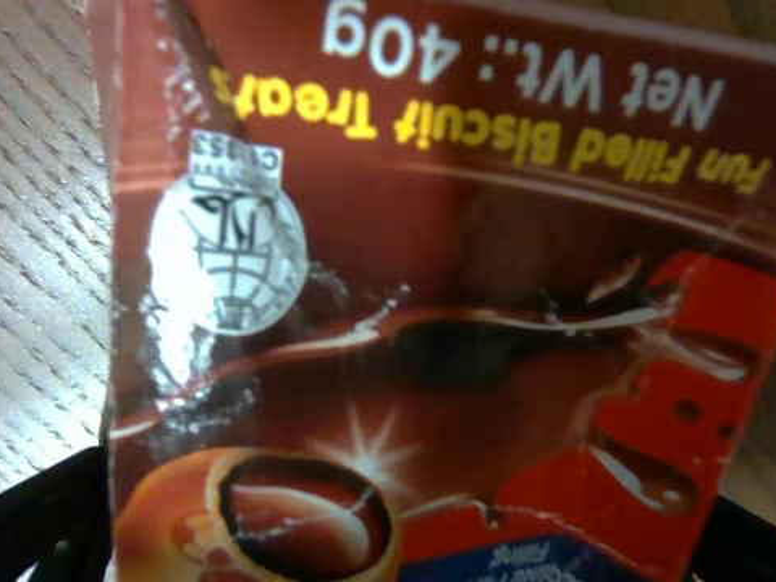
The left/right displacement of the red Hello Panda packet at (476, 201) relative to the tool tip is 0.4 inches right.
